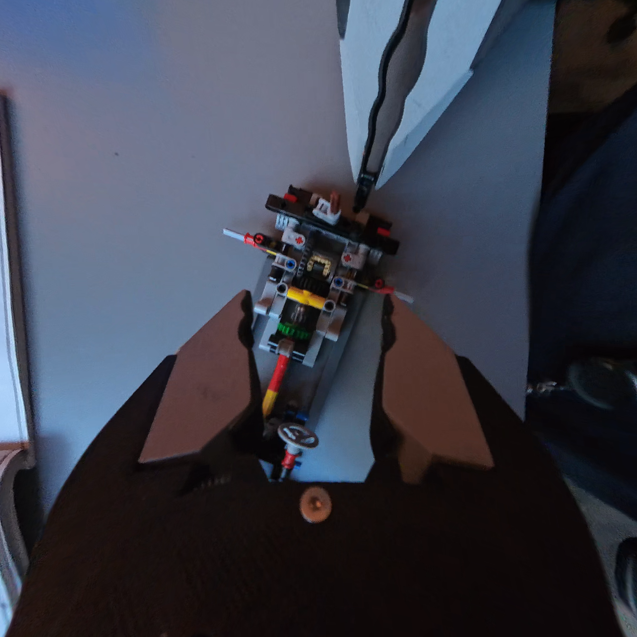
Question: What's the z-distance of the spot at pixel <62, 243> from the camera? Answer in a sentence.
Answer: The spot at pixel <62, 243> appears at a camera distance of 19.6 centimetres.

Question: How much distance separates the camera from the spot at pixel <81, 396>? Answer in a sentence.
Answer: Along the camera's viewing axis, the spot at pixel <81, 396> is 19.7 centimetres out.

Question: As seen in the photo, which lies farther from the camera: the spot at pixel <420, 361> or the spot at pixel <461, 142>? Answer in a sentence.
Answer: From the camera's viewpoint, the farther of the spot at pixel <420, 361> and the spot at pixel <461, 142> is the spot at pixel <461, 142>.

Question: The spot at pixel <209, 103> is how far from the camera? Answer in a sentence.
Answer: The z-distance from the camera to the spot at pixel <209, 103> is 19.4 centimetres.

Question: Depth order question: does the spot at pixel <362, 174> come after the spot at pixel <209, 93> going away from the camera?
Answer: No

